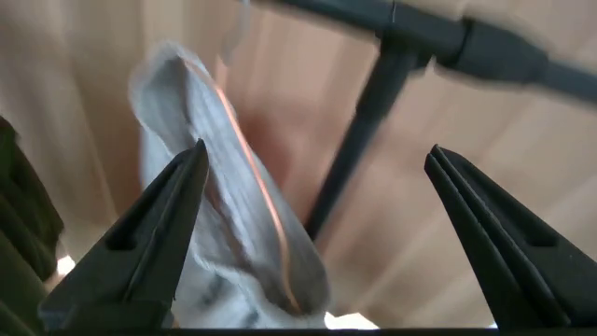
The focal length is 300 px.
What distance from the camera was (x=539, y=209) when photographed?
60.0 centimetres

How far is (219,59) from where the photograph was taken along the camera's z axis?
49.3cm

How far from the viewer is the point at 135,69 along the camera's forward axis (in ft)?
1.666

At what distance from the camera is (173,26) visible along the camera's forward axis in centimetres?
45.4

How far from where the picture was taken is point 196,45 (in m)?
0.474

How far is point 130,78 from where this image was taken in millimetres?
518

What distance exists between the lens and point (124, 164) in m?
0.673

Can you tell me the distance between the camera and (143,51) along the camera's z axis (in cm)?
48.2
